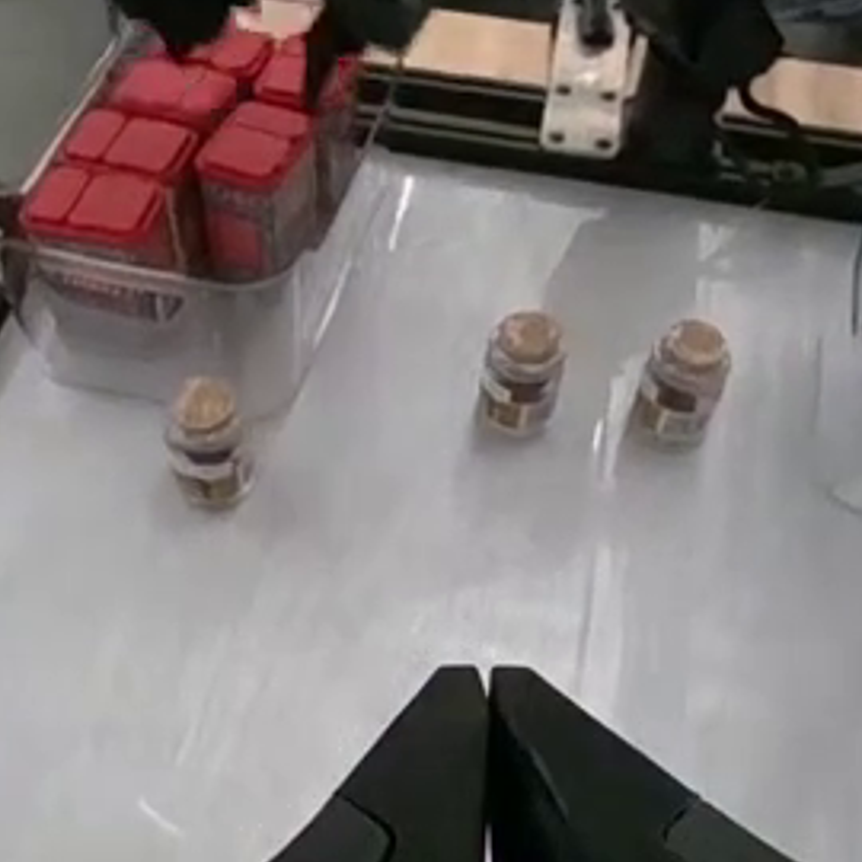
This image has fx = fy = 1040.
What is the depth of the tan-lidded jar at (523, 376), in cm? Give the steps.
Physical size ~ 6.1 cm
Endpoints: (523, 314), (523, 432)
Size in the image = 432 - 314 = 118 px
Distance = focal length * physical size / size in the image = 1040 * 6.1 / 118 = 53.8 cm
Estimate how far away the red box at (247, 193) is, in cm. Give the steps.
Physical size ~ 6.3 cm
Endpoints: (203, 198), (314, 186)
Size in the image = sqrt((314 - 203)**2 + (198 - 186)**2) = 112 px
Distance = focal length * physical size / size in the image = 1040 * 6.3 / 112 = 58.5 cm
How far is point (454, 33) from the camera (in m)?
0.753
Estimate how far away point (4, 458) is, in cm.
53.3
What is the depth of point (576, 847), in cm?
7.0
